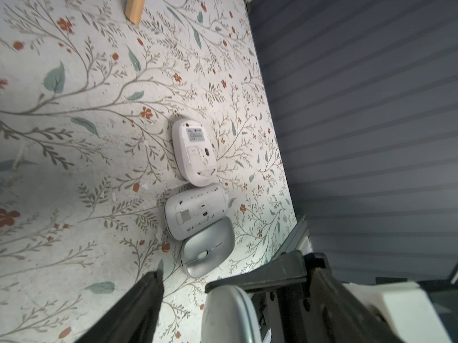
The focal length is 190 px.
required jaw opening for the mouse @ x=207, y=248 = 6 centimetres.
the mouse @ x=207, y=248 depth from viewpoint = 27 centimetres.
